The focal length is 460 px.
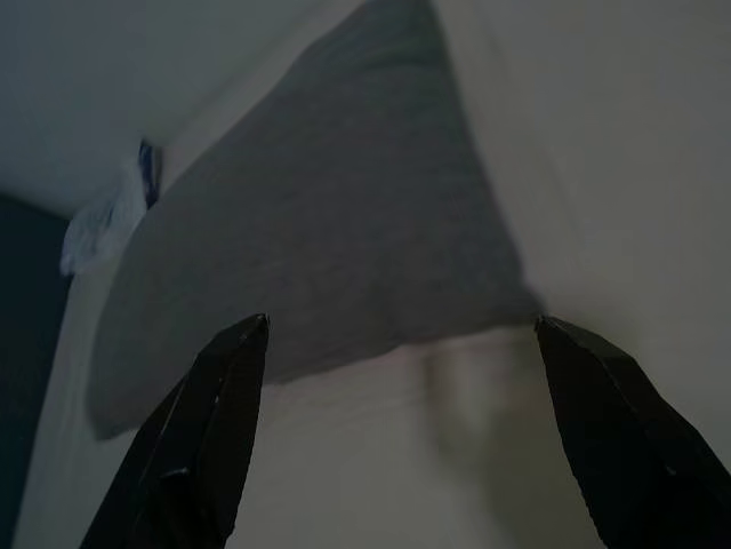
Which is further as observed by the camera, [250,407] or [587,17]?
[587,17]

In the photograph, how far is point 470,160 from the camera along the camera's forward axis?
291mm

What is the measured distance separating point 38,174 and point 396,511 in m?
0.905

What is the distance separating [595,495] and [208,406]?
2.76 inches

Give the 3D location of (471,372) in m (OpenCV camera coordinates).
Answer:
(0.057, 0.056, 0.249)

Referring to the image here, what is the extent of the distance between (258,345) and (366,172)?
0.717 feet

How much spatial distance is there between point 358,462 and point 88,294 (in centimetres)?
70.0

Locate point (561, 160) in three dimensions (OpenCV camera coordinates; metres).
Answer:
(0.115, -0.063, 0.270)

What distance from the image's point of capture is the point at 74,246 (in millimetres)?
875

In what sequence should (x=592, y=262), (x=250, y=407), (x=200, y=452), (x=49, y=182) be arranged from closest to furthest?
(x=200, y=452) → (x=250, y=407) → (x=592, y=262) → (x=49, y=182)

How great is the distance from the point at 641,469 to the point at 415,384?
0.654 feet

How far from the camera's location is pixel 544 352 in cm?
10.9

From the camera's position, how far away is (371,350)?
29.2 centimetres

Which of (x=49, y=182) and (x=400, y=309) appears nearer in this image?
(x=400, y=309)

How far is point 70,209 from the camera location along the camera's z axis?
909mm

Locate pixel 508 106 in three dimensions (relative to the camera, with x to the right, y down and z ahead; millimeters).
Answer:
(96, -107, 308)

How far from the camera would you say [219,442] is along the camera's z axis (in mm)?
75

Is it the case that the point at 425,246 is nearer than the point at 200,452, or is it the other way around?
the point at 200,452

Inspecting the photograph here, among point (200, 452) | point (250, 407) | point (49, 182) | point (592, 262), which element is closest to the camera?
point (200, 452)

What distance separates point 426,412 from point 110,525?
21.3 cm

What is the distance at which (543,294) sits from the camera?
24.2 centimetres

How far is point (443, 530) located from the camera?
22.8 centimetres

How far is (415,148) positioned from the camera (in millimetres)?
305
